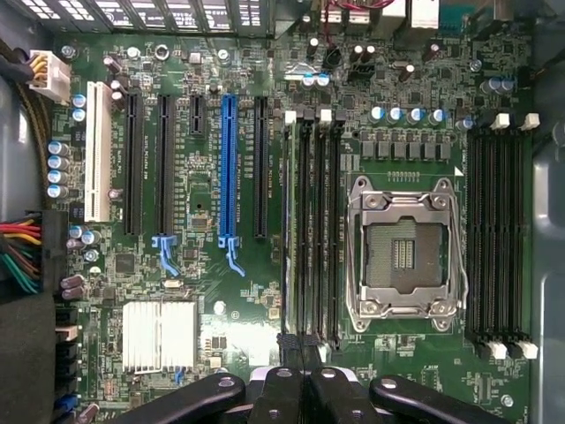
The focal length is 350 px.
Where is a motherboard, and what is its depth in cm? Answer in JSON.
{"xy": [263, 192], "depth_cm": 22.9}
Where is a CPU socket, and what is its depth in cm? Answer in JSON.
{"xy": [404, 258], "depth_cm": 23.3}
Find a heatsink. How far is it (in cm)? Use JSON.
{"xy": [160, 336], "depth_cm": 22.0}
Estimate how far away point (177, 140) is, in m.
0.230
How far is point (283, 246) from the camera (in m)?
0.231
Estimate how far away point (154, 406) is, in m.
0.080
